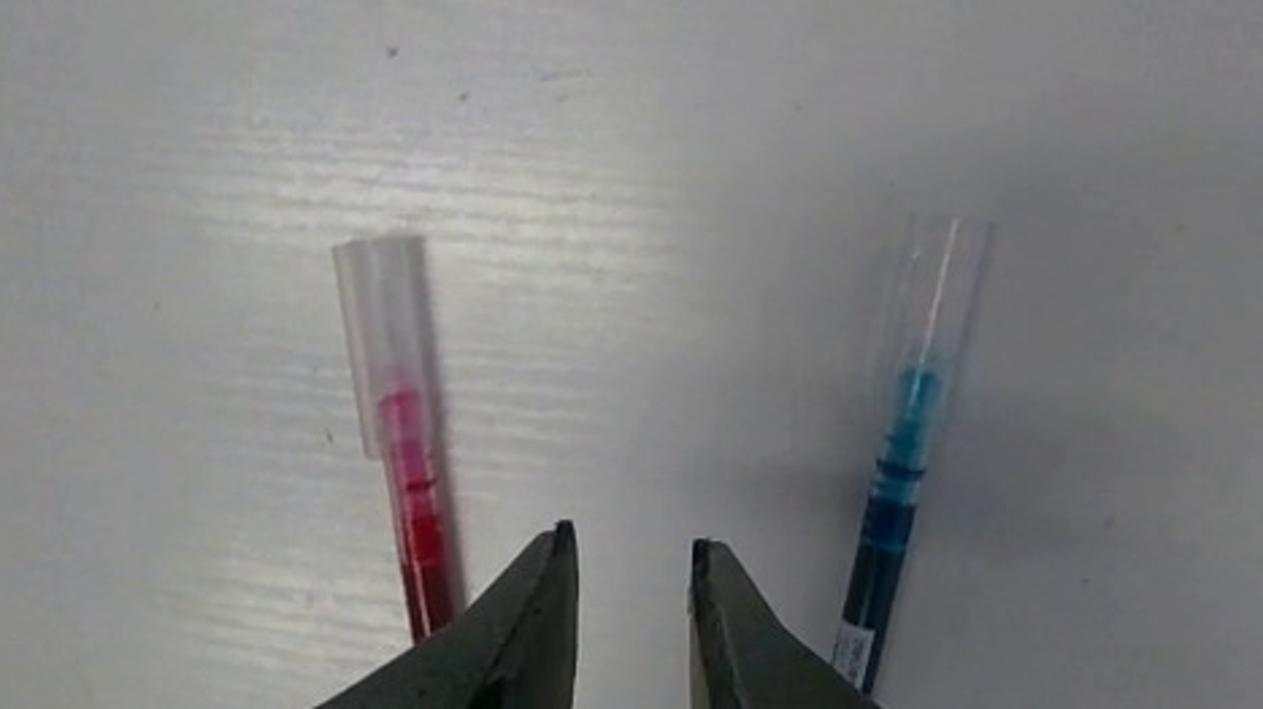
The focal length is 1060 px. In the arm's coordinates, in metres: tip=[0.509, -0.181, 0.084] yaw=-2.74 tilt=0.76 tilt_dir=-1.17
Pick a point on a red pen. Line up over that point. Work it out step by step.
Red pen: at (385, 280)
Where the gripper would land: (650, 483)
Gap right in the image ~ -0.052 m
Gap up in the image ~ 0.041 m
Image right, in the arm's axes = (cos(yaw), sin(yaw)) = (cos(-2.74), sin(-2.74)) = (-0.920, -0.391)
Image up, in the arm's axes = (-sin(yaw), cos(yaw)) = (0.391, -0.920)
Move = gap right * image right + gap up * image up = -0.052 * (-0.920, -0.391) + 0.041 * (0.391, -0.920) = (0.064, -0.017) m
Target = tip + move = (0.509, -0.181) + (0.064, -0.017) = (0.573, -0.198) m
Distance to move = sqrt(0.064**2 + (-0.017)**2) = 0.066 m
Lined up to begin with (within 0.02 m)? 0.066 >= 0.02, so no
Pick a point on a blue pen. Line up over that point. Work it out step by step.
Blue pen: at (942, 271)
Where the gripper would land: (650, 483)
Gap right in the image ~ 0.056 m
Gap up in the image ~ 0.042 m
Image right, in the arm's axes = (cos(yaw), sin(yaw)) = (cos(-2.74), sin(-2.74)) = (-0.920, -0.391)
Image up, in the arm's axes = (-sin(yaw), cos(yaw)) = (0.391, -0.920)
Move = gap right * image right + gap up * image up = 0.056 * (-0.920, -0.391) + 0.042 * (0.391, -0.920) = (-0.035, -0.061) m
Target = tip + move = (0.509, -0.181) + (-0.035, -0.061) = (0.474, -0.242) m
Distance to move = sqrt((-0.035)**2 + (-0.061)**2) = 0.070 m
Lined up to begin with (within 0.02 m)? 0.070 >= 0.02, so no
